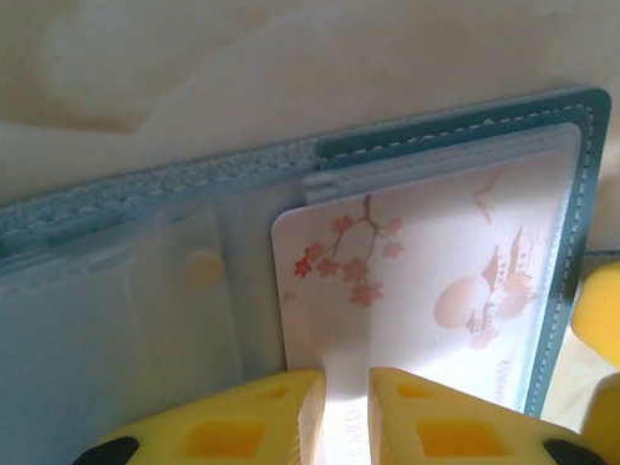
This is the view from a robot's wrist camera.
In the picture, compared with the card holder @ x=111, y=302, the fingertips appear lower.
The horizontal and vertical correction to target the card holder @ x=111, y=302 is 3.4 centimeters left and 2.8 centimeters up.
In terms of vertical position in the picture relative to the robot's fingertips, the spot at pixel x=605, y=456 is further down.
